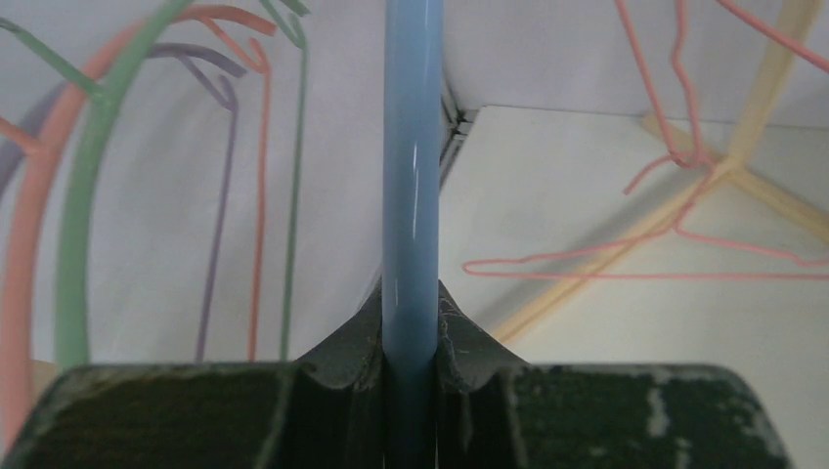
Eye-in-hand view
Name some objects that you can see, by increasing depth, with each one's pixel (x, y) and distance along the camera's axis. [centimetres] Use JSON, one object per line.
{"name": "purple plastic hanger", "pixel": [11, 154], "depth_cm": 29.9}
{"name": "pink plastic hanger", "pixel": [43, 158], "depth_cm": 31.3}
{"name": "wooden rack", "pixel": [796, 19], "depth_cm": 36.0}

